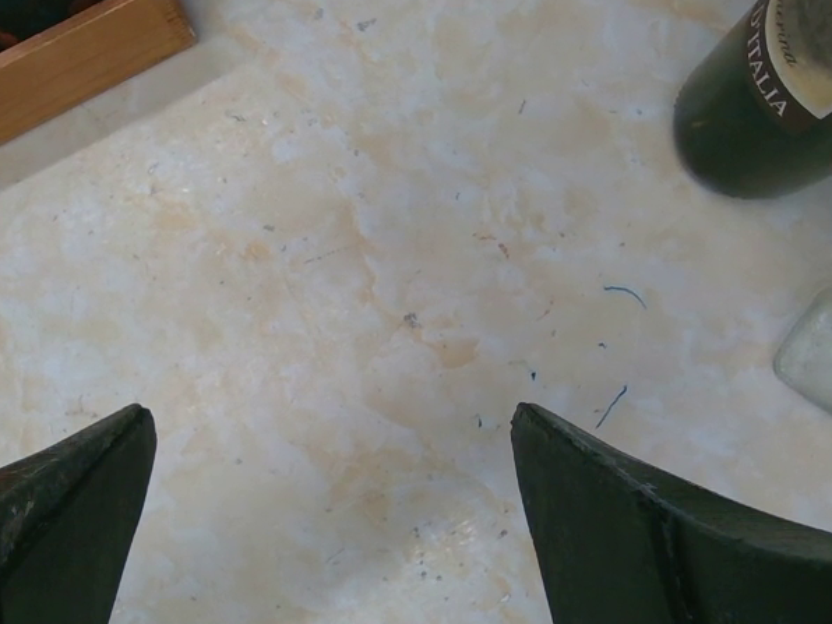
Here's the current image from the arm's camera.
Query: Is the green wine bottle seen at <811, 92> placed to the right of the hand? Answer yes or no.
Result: yes
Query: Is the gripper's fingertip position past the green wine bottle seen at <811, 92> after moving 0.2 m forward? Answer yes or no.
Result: yes
